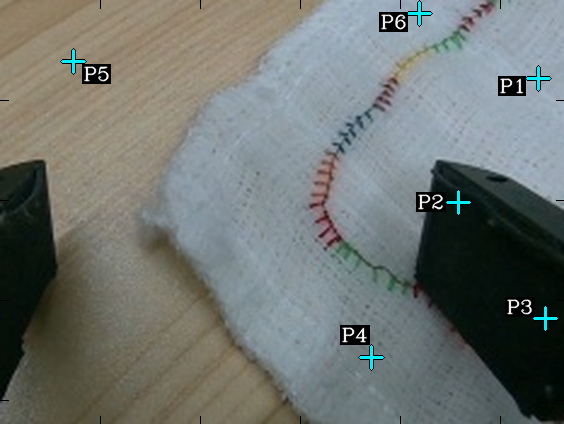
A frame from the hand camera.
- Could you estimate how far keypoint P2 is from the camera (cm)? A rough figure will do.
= 9
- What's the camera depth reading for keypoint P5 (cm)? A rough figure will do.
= 12
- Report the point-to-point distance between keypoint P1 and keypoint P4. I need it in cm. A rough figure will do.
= 8
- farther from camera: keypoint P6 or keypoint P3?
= keypoint P6
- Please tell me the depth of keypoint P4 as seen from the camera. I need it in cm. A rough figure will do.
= 10
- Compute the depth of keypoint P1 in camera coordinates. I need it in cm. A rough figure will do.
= 14
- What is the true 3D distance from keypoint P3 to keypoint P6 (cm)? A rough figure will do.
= 9
